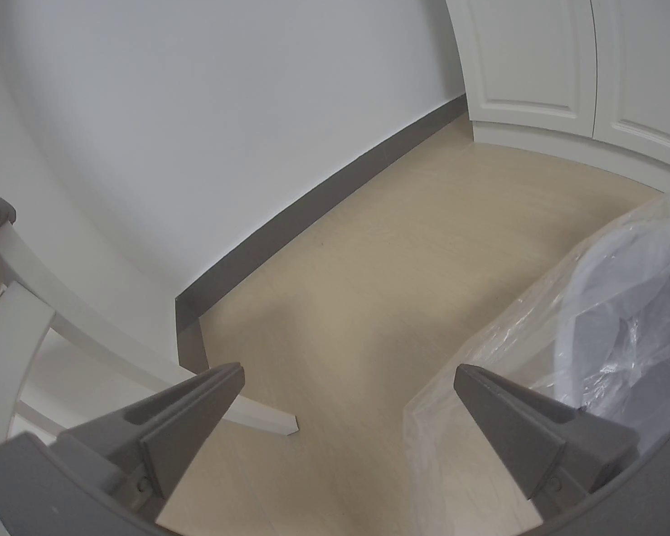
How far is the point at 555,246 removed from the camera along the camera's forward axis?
343 millimetres

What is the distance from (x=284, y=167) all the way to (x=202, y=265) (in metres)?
0.34

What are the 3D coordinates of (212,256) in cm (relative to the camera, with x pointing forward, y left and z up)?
(58.4, 32.6, 2.8)

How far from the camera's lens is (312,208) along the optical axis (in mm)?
691

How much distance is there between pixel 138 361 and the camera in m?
0.16

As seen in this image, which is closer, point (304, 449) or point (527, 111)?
point (304, 449)

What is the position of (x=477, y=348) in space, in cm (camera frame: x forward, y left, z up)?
(31.0, -21.2, -12.4)

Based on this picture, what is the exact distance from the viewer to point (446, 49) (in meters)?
0.67

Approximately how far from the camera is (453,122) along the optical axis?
867 mm

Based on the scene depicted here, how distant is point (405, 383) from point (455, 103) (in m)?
1.14

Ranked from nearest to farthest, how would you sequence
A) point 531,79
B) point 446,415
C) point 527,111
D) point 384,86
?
1. point 446,415
2. point 531,79
3. point 527,111
4. point 384,86

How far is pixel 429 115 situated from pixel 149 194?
0.98 metres

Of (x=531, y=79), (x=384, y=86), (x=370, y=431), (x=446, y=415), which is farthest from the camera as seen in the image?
(x=384, y=86)

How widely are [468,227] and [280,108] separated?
539mm

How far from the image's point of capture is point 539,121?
17.61 inches

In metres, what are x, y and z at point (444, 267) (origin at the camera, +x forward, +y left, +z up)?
(0.428, -0.213, -0.001)

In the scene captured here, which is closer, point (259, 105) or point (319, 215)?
point (259, 105)

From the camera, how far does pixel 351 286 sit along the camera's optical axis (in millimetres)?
492

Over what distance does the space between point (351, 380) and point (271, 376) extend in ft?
0.52

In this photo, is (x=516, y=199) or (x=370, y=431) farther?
(x=516, y=199)

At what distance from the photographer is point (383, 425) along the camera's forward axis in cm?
29.6

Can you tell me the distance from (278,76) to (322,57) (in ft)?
0.48

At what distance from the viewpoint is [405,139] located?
77.4 cm
